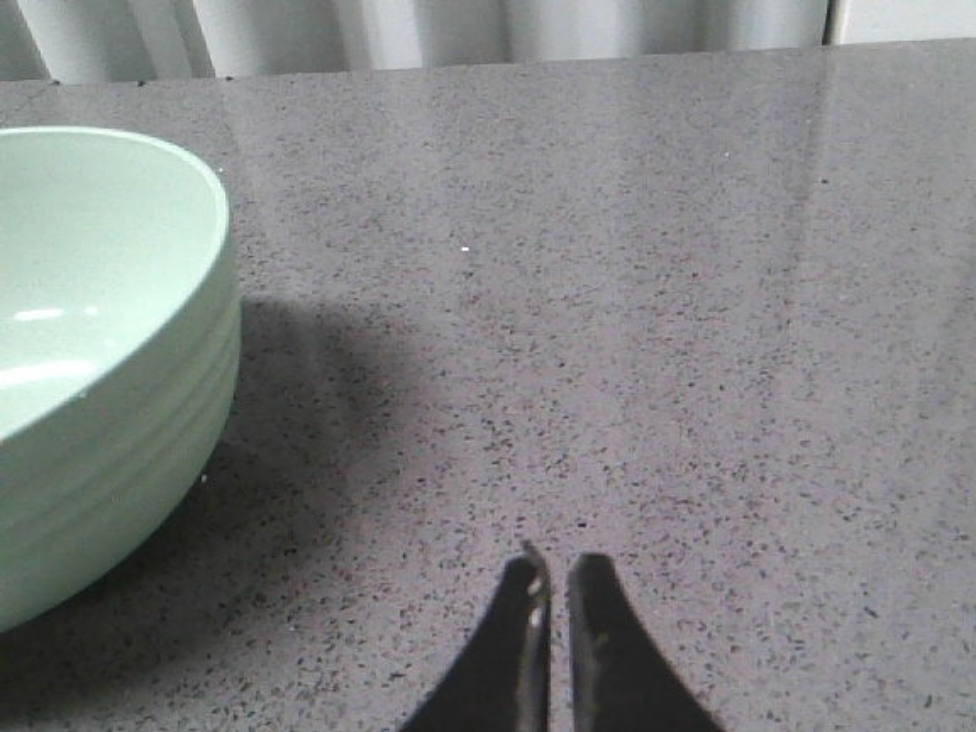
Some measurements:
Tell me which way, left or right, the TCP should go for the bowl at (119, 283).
left

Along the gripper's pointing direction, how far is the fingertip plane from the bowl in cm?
21.0

